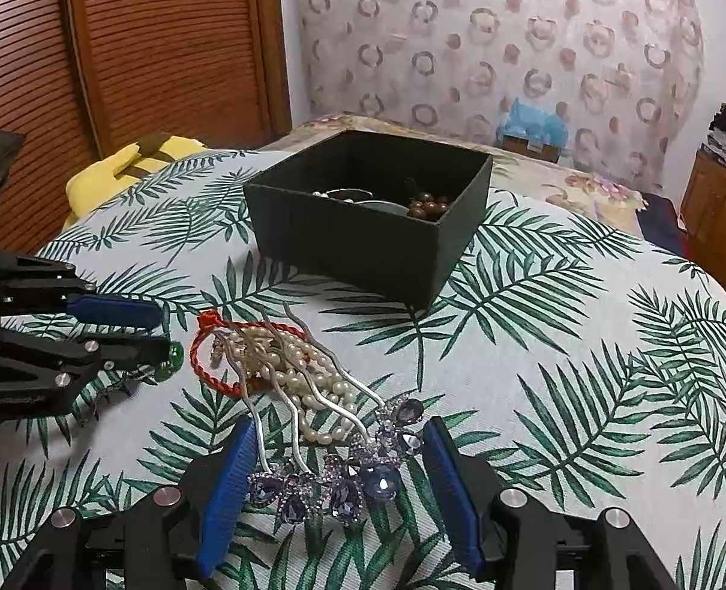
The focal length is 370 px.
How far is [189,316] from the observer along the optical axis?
0.209m

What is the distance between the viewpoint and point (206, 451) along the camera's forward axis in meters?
0.142

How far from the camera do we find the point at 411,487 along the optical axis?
13.1 cm

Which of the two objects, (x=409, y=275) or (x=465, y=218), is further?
(x=465, y=218)

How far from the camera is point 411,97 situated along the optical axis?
192.4 cm

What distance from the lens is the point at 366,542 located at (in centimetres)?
11.4

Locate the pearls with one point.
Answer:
[306, 379]

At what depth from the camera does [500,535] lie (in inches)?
2.48

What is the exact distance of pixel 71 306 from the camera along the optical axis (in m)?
0.157

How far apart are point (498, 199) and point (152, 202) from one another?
13.78 inches

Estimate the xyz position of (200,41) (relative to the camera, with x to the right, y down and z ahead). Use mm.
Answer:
(-490, -823, 885)

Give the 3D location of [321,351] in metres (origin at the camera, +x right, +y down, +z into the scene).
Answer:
(-0.021, 0.028, 0.185)

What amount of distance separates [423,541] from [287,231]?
18.3 centimetres

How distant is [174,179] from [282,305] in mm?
298

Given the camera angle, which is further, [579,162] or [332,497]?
[579,162]

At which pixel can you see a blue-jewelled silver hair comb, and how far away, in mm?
[336, 481], 110 mm

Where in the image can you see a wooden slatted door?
(72, 49)

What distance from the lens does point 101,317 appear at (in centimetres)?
17.0

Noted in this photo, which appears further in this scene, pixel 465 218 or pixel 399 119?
pixel 399 119

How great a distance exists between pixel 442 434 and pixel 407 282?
109 mm
